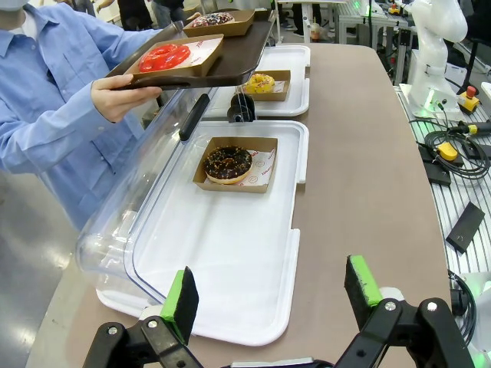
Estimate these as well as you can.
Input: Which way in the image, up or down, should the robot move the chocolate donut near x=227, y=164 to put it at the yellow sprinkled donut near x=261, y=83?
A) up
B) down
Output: A
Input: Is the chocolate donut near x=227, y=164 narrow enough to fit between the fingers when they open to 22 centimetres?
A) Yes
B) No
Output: A
